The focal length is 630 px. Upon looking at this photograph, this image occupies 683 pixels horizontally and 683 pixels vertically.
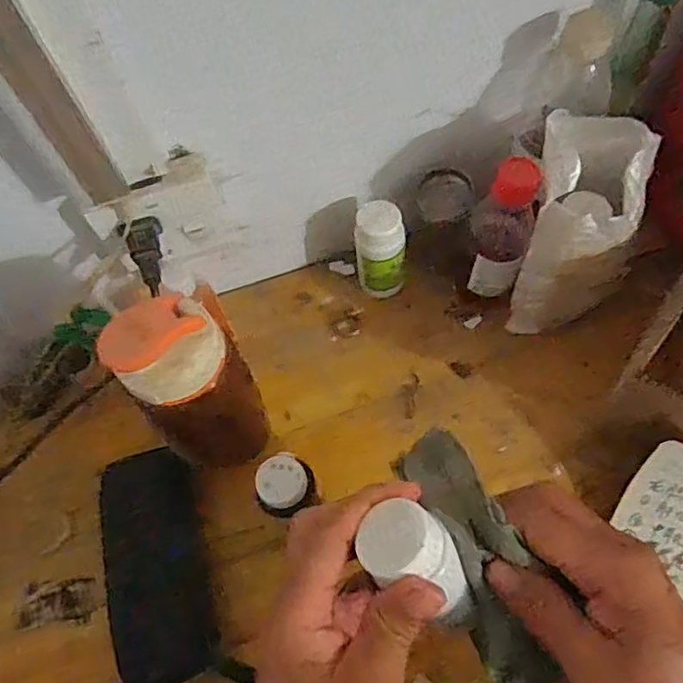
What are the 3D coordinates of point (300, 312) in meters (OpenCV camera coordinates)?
(-0.036, -0.026, 0.563)

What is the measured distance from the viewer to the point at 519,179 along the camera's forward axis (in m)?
0.468

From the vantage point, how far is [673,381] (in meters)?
0.481

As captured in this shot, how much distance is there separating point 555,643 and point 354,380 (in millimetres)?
297

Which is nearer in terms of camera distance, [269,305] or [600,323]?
[600,323]

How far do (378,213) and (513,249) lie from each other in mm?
111

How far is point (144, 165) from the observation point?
0.404 meters

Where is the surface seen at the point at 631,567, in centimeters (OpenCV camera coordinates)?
(12.7, 9.9, 26.8)

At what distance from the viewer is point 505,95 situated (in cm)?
46.9

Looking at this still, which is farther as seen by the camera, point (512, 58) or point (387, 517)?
point (512, 58)

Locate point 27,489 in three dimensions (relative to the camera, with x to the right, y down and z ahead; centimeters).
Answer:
(-24.1, 11.4, 49.4)

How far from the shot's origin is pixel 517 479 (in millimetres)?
492

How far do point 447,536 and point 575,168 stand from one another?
25.3 centimetres

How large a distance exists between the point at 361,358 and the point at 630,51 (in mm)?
307

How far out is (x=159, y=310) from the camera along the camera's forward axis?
356 millimetres

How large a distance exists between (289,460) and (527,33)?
1.128ft

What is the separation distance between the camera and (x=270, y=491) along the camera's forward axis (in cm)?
43.1

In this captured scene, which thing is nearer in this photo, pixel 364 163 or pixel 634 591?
pixel 634 591

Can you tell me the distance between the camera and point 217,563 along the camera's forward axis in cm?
46.1

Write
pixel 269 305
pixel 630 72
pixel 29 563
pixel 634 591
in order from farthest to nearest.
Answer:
pixel 269 305 > pixel 29 563 > pixel 630 72 > pixel 634 591

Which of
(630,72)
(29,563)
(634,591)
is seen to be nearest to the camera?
(634,591)

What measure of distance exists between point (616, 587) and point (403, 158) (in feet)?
1.179

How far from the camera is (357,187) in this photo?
20.65 inches
